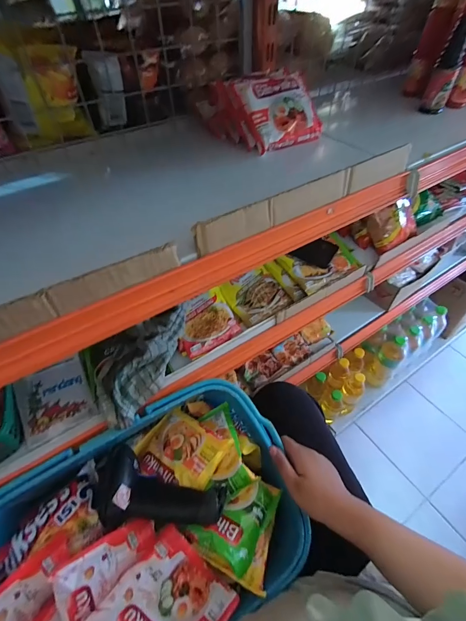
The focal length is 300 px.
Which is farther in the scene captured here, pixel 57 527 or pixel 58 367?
pixel 58 367

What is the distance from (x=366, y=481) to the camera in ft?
3.29

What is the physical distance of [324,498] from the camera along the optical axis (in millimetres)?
379

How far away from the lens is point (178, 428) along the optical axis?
0.46 metres

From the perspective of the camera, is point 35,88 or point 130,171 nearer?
point 35,88

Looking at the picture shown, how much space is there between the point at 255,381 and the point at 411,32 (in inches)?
36.14

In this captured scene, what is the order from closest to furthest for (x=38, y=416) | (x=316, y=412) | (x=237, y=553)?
1. (x=237, y=553)
2. (x=38, y=416)
3. (x=316, y=412)

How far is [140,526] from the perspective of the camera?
1.187 ft

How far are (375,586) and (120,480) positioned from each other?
0.34 metres

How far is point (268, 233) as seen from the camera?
1.160ft

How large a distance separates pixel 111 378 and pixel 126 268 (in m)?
0.21

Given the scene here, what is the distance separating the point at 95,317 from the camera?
0.28 meters

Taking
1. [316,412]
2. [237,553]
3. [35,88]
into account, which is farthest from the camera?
[316,412]

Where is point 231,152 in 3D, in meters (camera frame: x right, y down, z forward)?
(-0.002, -0.316, 0.605)

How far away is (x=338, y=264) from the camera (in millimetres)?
583

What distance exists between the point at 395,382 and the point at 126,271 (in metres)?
1.11

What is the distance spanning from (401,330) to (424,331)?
0.242 feet

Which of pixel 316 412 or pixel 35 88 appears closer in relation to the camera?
pixel 35 88

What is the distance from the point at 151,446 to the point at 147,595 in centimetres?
16.7

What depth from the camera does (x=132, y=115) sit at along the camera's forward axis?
539 millimetres

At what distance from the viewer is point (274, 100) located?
0.48 metres

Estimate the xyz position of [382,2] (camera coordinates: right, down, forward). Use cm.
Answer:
(41.1, -84.6, 82.8)

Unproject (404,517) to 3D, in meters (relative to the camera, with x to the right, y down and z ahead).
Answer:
(0.536, 0.646, 0.942)
